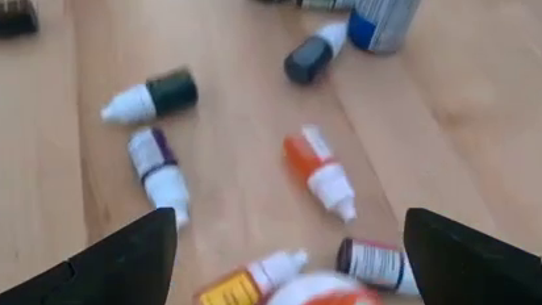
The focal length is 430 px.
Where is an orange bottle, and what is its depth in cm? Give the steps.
Position in the image: (311, 159)
Endpoints: (296, 134), (349, 220)
Size in the image = sqrt((349 - 296)**2 + (220 - 134)**2) = 101 px
Physical size ~ 4.7 cm
Depth = focal length * physical size / size in the image = 430 * 4.7 / 101 = 20.0 cm
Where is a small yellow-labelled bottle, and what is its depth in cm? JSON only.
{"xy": [229, 296], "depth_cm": 16.0}
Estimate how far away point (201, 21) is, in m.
0.265
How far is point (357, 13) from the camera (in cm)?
24.2
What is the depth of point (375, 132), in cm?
22.6
